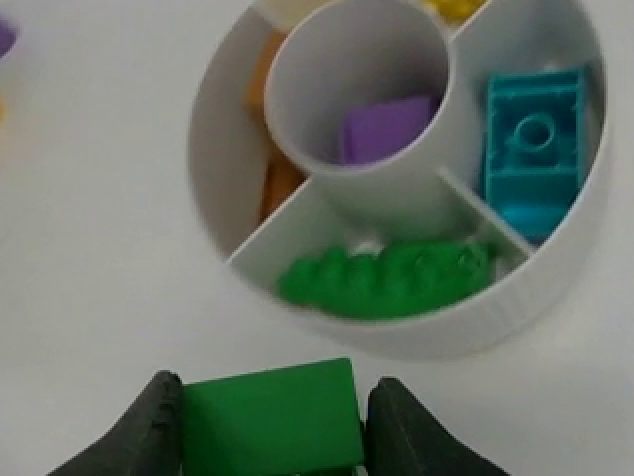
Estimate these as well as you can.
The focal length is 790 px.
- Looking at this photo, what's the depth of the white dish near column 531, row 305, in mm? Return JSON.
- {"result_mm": 272}
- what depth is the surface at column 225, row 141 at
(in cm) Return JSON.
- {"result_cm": 30.6}
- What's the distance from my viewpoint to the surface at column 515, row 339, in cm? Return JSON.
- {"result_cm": 32.2}
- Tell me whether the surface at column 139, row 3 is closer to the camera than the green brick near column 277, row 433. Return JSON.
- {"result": false}
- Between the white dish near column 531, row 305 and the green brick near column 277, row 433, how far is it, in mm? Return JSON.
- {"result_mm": 159}
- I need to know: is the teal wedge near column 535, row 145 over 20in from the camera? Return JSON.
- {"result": false}
